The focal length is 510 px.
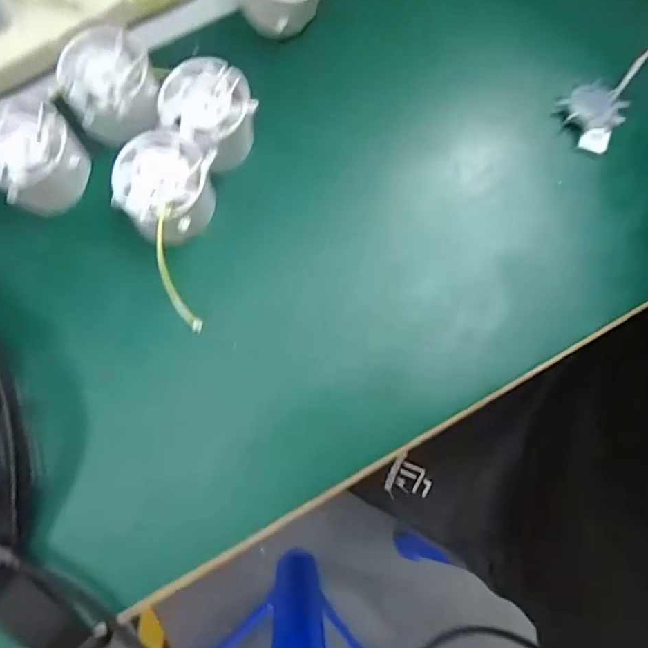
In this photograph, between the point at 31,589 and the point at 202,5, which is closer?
the point at 31,589

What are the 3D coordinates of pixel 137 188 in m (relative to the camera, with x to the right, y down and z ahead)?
(-0.102, -0.073, 0.276)

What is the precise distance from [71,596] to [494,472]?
0.328m

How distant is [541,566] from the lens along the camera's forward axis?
0.385 m

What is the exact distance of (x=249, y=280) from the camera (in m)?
0.378

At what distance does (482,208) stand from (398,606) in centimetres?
84.1

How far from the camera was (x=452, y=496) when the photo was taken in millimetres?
437

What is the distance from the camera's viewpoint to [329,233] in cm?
40.0

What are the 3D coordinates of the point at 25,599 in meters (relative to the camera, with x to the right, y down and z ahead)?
(-0.152, 0.140, 0.242)

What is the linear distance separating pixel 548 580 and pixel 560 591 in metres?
0.010

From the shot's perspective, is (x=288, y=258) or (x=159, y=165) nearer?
(x=159, y=165)

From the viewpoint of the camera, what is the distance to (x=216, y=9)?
34.7 centimetres

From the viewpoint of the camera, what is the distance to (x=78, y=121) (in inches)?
11.61

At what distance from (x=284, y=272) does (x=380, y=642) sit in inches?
32.91

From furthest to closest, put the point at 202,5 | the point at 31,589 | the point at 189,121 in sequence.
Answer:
1. the point at 202,5
2. the point at 189,121
3. the point at 31,589

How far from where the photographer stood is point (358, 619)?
93.8 cm

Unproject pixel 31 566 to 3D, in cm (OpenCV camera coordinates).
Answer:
(-15.1, 12.5, 24.7)

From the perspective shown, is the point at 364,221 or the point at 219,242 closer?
the point at 219,242

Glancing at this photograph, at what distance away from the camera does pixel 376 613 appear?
949mm

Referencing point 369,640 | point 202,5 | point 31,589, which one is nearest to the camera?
point 31,589

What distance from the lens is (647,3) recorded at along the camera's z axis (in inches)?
14.74

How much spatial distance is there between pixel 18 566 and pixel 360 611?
0.855m

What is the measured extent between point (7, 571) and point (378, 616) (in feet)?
2.860
